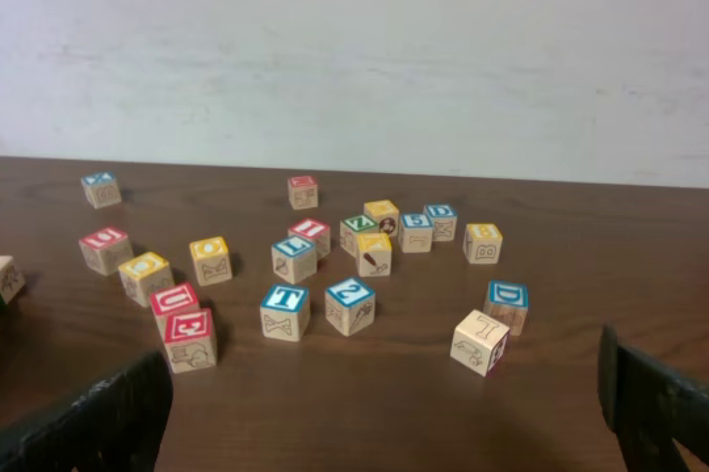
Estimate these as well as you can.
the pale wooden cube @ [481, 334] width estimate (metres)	0.037
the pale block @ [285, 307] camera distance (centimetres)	31.8
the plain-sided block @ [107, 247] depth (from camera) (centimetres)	37.7
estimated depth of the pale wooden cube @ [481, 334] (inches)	12.0
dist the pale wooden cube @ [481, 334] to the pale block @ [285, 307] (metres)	0.144
